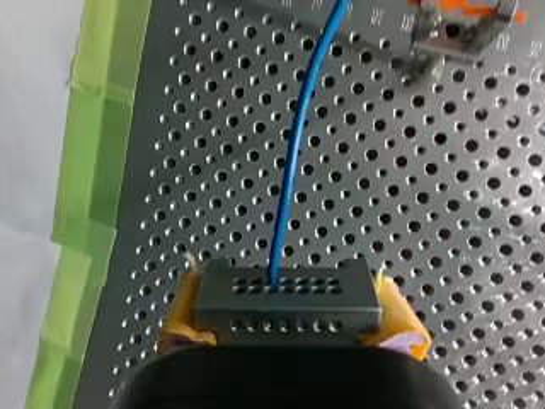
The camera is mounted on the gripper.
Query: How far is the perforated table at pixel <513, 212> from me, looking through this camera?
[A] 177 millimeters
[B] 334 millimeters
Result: B
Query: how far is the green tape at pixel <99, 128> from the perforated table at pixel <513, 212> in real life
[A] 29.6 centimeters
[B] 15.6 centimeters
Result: A
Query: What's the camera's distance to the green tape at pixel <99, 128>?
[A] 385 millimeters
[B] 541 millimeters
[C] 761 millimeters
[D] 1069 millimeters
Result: A
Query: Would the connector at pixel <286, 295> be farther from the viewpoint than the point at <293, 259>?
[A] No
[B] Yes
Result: A
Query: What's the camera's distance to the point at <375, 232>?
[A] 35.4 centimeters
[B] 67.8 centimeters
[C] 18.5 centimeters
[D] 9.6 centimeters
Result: A
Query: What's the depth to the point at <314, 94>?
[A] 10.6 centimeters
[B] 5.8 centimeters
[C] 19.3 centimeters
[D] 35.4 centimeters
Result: D
